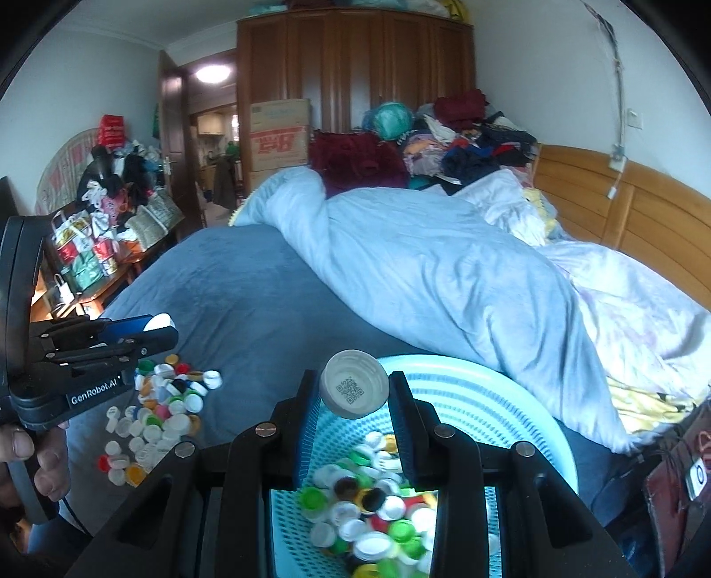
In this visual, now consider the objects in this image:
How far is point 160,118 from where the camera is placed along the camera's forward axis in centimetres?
137.8

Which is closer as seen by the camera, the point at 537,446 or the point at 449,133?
the point at 537,446

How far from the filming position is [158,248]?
1.577 meters

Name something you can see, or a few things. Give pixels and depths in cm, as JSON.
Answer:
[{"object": "basket", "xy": [511, 399], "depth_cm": 30.6}, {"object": "beige QR-coded cap", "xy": [353, 389], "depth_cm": 11.2}]

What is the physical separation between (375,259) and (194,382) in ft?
1.756

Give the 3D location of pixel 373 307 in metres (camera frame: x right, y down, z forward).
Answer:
(0.055, 0.000, 0.629)

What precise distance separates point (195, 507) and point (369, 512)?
0.874ft

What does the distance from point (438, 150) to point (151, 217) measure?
6.530 ft

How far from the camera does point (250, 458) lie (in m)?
0.064

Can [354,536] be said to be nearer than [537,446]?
Yes

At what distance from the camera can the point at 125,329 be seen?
164 millimetres

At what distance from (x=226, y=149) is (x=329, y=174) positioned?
12.855 feet

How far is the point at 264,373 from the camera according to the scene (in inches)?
19.24

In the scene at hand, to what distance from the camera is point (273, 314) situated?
0.655m

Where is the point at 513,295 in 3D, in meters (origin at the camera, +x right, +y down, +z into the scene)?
(0.340, -0.025, 0.496)

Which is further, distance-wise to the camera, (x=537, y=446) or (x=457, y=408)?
(x=457, y=408)

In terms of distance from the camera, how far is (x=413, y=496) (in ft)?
0.844

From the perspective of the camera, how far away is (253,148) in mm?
1505
